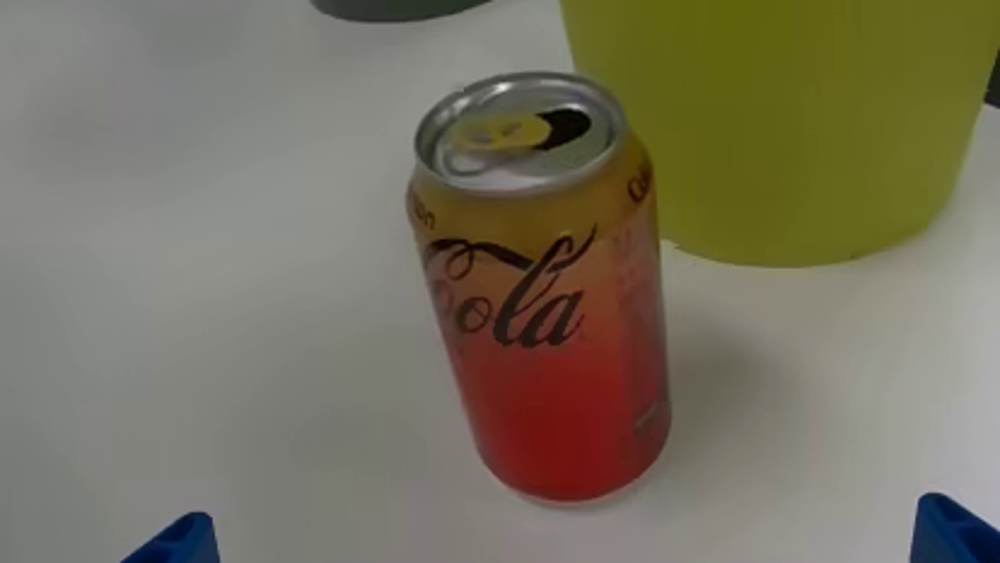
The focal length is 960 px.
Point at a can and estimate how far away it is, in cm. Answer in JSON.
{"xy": [544, 288], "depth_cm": 24.4}
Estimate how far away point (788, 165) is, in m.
0.349
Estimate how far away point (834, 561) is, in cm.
29.3
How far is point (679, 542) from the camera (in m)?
0.303
